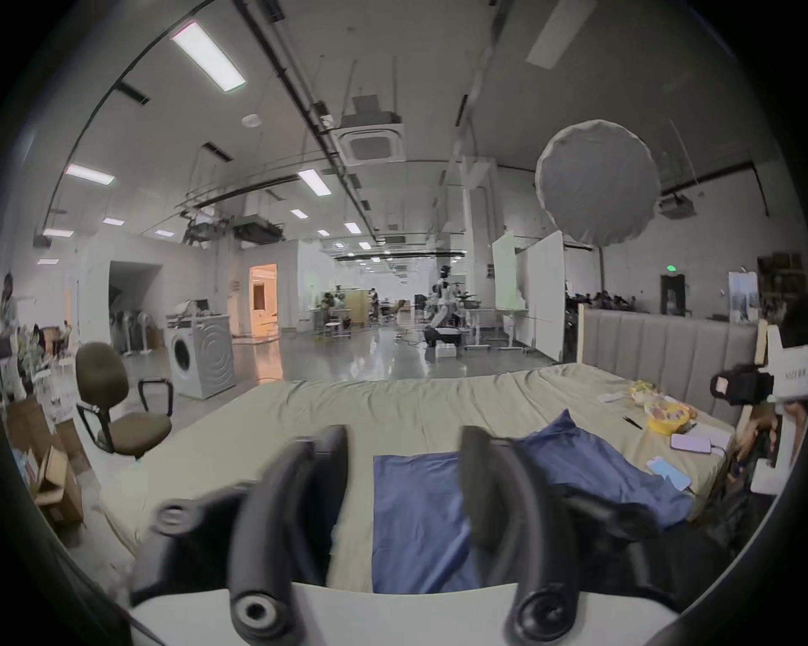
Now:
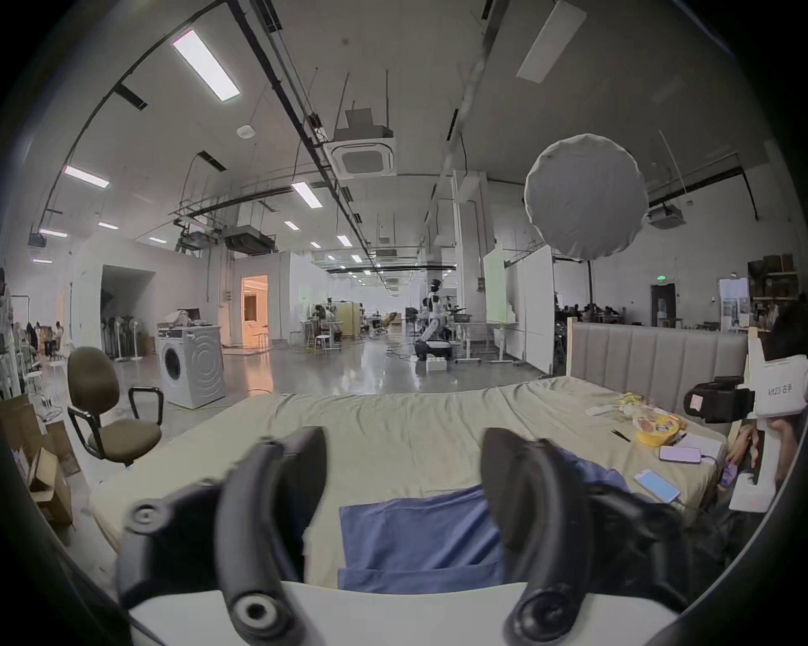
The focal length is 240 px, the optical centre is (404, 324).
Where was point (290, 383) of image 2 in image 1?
[299, 371]
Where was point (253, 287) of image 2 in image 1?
[262, 277]
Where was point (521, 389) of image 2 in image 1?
[532, 375]
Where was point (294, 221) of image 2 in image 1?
[302, 209]
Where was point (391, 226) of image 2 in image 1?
[399, 212]
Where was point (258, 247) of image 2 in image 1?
[265, 236]
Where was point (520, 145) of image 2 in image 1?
[529, 131]
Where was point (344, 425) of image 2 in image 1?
[356, 411]
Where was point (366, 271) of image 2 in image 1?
[375, 259]
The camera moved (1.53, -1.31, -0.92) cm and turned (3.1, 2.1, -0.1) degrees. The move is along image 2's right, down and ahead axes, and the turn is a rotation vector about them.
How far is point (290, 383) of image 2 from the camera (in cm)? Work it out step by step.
In image 1: (299, 371)
Lens distortion: too large to triangulate
Estimated depth ≈ 322.3 cm
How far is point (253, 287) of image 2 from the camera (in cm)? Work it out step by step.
In image 1: (262, 277)
Lens distortion: too large to triangulate
Estimated depth ≈ 695.3 cm
